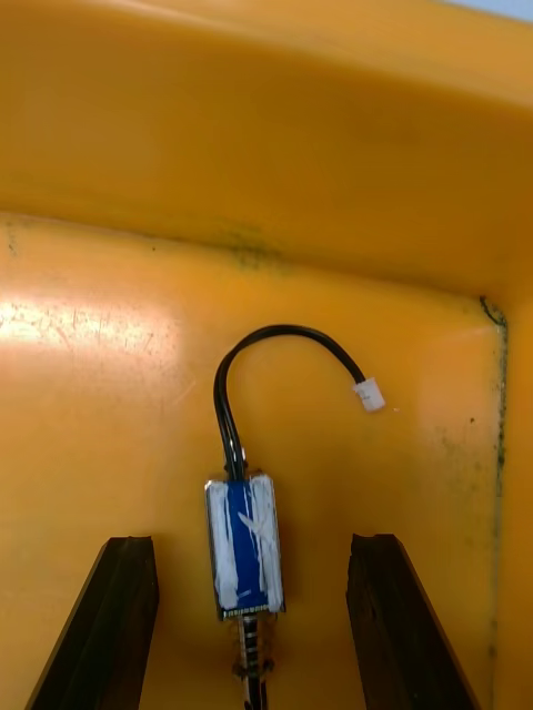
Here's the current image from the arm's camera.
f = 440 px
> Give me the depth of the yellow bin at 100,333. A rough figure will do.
Approx. 12cm.
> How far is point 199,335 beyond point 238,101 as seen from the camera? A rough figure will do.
Approx. 5cm.
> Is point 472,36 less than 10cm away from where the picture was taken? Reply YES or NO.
YES.
